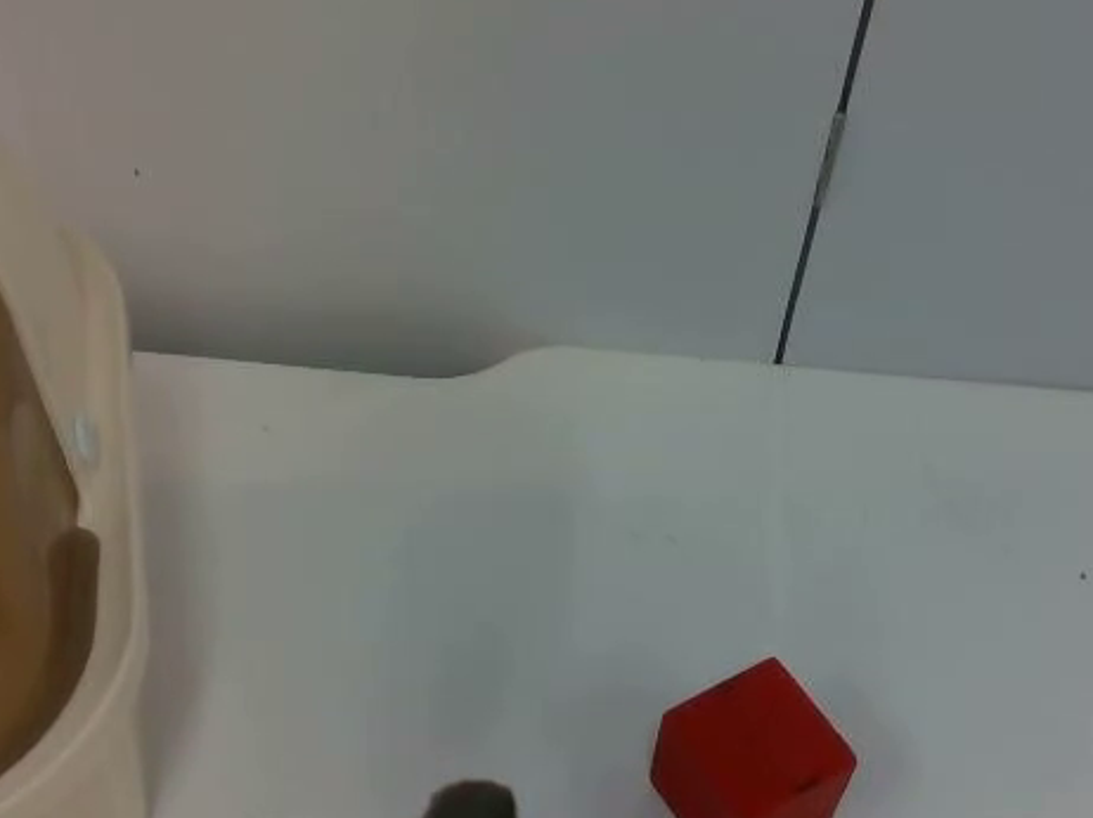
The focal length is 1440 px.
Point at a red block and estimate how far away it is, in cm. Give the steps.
Pixel: (753, 769)
Endpoints: (677, 815), (823, 714)
Size in the image = √((823 - 677)² + (815 - 714)²) = 178 px
Actual size ≈ 6.6 cm
Distance from the camera = focal length · actual size / size in the image = 1440 · 6.6 / 178 = 53.4 cm
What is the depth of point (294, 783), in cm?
54.1
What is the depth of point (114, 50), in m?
0.58
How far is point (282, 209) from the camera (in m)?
0.64
